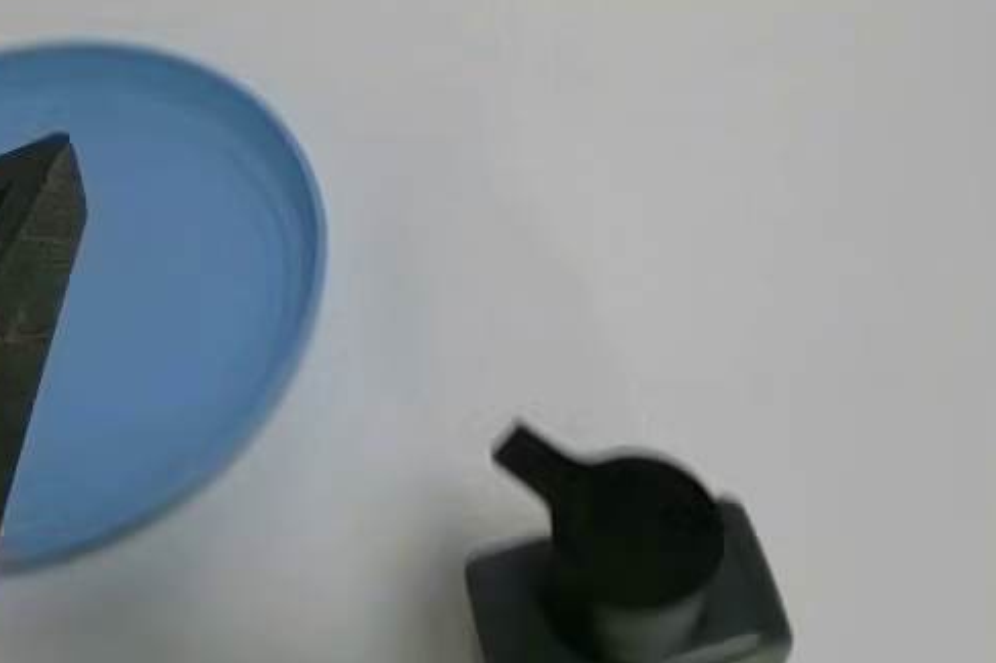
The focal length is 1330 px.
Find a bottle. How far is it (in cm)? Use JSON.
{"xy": [630, 621], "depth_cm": 23.8}
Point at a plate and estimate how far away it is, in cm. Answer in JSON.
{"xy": [203, 242], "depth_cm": 45.1}
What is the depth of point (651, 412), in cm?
41.1
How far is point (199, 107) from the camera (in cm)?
47.4
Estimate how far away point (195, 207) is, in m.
0.46
